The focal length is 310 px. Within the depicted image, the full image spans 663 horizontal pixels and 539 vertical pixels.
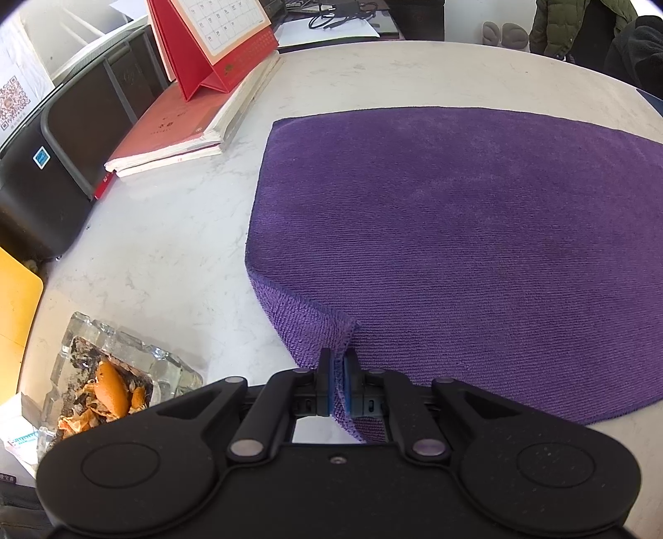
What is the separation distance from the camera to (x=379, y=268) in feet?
0.63

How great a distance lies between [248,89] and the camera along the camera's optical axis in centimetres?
31.8

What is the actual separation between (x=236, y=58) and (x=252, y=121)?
105 millimetres

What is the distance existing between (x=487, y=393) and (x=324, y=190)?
0.19 meters

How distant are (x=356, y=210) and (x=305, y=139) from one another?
110 millimetres

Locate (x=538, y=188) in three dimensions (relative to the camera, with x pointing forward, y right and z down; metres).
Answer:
(0.205, 0.162, -0.078)

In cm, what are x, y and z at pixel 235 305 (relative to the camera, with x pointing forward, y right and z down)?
(20.0, -7.0, 1.4)

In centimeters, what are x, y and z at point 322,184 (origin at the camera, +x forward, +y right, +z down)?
(23.5, -1.4, -7.9)

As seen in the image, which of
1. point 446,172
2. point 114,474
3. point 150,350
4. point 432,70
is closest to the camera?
point 114,474

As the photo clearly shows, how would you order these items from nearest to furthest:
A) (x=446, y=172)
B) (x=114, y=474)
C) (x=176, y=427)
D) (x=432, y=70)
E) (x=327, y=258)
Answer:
1. (x=114, y=474)
2. (x=176, y=427)
3. (x=327, y=258)
4. (x=446, y=172)
5. (x=432, y=70)

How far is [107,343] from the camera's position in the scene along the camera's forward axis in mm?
162

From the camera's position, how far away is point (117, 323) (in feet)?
0.69

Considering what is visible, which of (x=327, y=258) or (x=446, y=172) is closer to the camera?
(x=327, y=258)

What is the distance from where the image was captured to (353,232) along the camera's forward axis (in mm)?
208

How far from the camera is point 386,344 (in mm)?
168

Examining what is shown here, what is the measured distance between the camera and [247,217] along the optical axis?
0.24 meters

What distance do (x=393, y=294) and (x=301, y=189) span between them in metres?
0.12

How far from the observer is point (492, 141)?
0.24 meters

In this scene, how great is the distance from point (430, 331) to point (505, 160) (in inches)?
6.74

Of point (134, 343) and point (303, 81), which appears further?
point (303, 81)

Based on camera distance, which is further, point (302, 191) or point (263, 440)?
point (302, 191)

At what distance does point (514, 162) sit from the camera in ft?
0.73

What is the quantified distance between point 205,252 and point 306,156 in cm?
12.0
